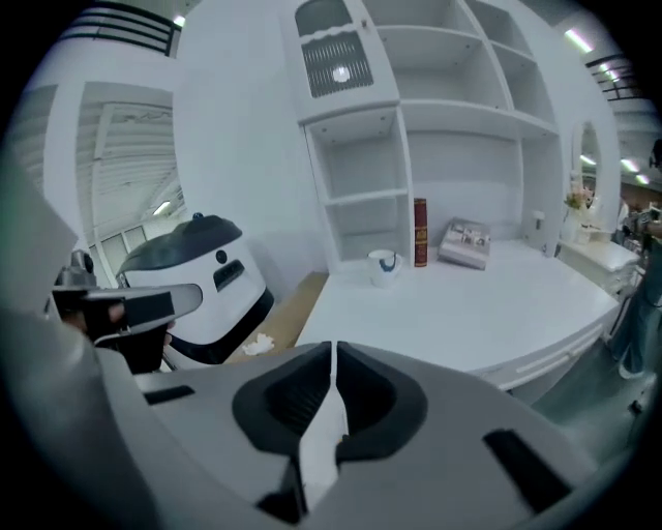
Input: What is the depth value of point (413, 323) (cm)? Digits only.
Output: 29.7
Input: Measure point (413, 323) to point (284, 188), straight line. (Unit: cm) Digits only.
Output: 77.6
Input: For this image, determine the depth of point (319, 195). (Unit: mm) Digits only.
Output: 466
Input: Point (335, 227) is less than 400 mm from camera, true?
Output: No.
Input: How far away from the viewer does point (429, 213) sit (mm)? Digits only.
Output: 624
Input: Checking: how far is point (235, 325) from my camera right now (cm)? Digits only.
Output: 53.5
